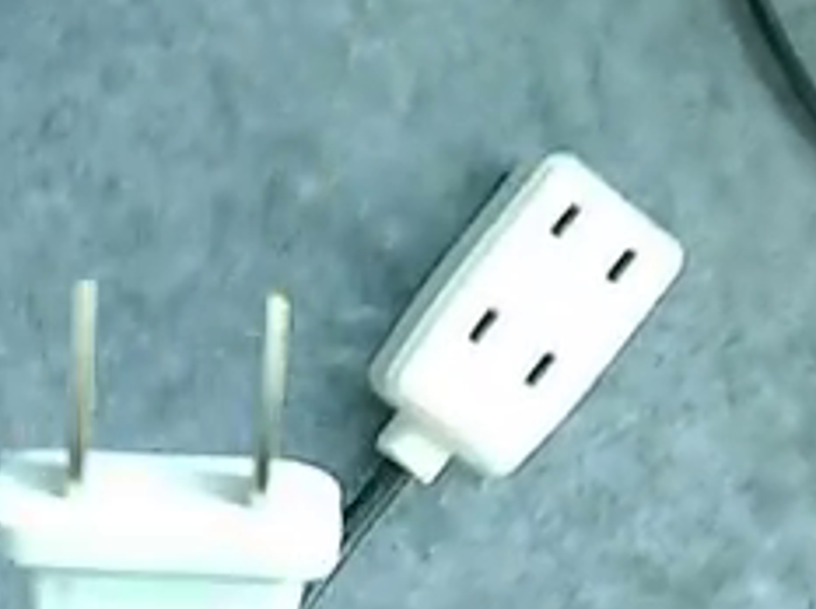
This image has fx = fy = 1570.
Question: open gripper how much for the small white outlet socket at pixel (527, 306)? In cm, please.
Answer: 3.2 cm

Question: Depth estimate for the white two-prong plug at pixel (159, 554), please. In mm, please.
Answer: 122 mm

